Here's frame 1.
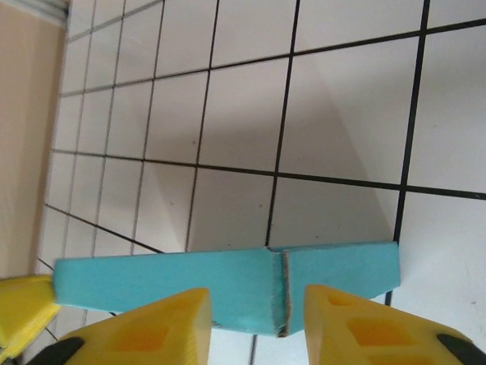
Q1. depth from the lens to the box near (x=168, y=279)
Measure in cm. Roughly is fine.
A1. 14

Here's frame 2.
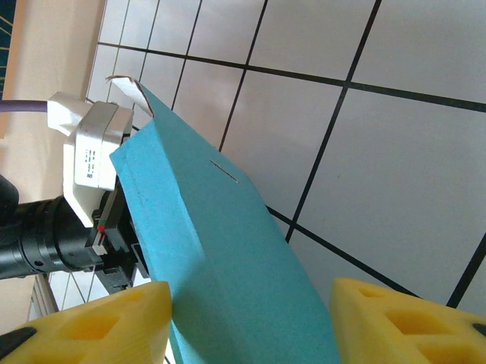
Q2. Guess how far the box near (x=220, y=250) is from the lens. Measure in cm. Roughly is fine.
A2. 9

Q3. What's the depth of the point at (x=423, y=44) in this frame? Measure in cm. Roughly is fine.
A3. 16

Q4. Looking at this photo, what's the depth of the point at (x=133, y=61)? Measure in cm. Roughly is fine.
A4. 42

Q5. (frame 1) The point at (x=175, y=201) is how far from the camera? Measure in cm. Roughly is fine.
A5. 35

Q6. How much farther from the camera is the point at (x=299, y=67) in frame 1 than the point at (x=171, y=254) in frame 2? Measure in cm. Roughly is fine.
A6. 17

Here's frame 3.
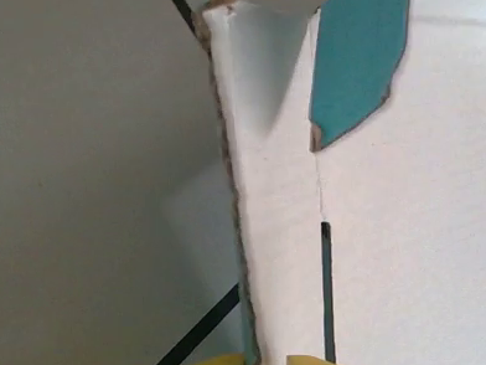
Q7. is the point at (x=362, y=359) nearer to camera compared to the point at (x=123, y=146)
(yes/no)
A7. no

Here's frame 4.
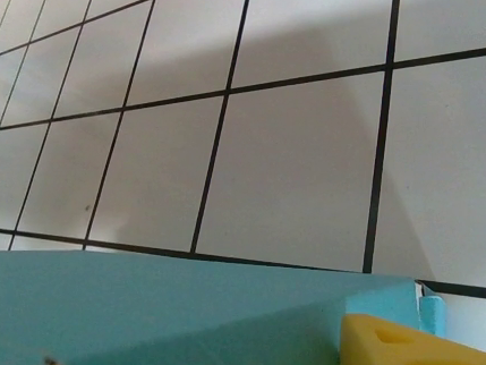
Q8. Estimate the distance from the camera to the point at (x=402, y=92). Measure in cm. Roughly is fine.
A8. 20

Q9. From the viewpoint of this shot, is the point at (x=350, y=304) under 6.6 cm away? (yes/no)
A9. no

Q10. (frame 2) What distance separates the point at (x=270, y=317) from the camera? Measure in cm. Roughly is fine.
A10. 9

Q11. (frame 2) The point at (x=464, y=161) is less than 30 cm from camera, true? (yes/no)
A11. yes

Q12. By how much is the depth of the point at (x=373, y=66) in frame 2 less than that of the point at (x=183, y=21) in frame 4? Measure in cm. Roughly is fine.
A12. 14

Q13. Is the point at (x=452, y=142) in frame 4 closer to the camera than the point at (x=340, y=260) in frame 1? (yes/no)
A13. no

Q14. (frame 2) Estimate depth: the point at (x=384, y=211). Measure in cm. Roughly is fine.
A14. 17

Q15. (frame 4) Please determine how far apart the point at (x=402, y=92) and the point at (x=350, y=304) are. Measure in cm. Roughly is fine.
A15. 13

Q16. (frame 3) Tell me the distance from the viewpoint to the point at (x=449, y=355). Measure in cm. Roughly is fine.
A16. 16

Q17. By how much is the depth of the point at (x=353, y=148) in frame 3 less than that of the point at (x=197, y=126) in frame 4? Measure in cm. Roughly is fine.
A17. 14

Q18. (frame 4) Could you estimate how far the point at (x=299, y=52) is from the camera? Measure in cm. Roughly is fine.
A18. 25

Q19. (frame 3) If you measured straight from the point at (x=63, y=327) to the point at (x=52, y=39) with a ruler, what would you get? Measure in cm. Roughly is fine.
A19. 6

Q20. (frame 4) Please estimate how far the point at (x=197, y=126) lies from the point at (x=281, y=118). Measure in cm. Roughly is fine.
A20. 6

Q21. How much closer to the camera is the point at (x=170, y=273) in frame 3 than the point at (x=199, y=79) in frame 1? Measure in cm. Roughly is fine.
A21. 23

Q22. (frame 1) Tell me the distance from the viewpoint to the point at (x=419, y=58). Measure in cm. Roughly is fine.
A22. 20

